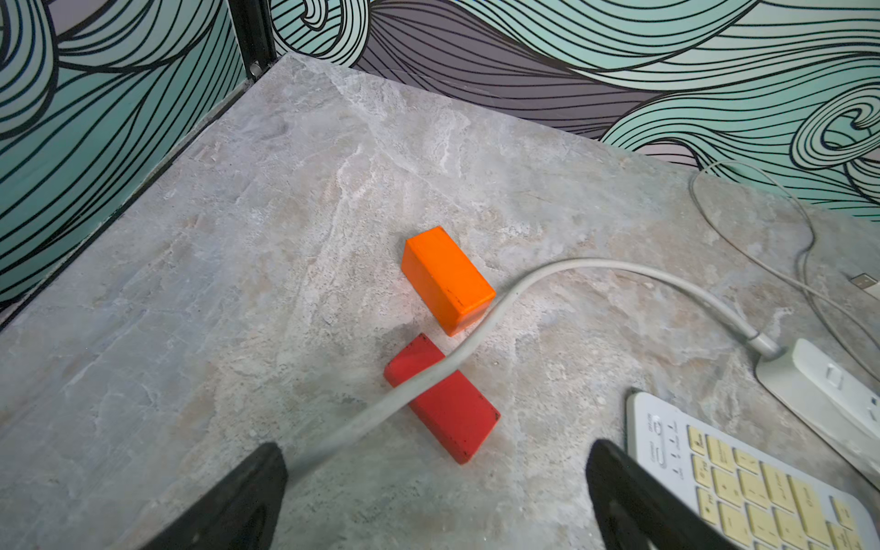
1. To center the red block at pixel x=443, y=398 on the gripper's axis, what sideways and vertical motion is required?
0.5 centimeters right, 3.8 centimeters down.
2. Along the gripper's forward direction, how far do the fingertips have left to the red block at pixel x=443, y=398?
5.7 centimeters forward.
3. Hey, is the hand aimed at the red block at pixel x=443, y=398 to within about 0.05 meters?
yes
